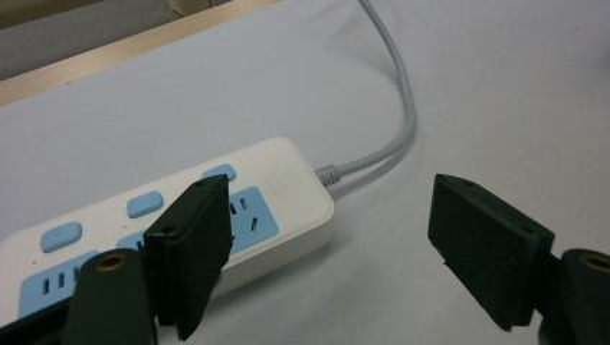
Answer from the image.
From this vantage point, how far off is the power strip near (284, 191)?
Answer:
7 inches.
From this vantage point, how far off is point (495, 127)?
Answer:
10 inches.
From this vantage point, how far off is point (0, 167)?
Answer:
9 inches.
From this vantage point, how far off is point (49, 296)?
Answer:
5 inches.
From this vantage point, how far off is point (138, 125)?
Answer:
10 inches.
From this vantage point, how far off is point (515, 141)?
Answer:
9 inches.
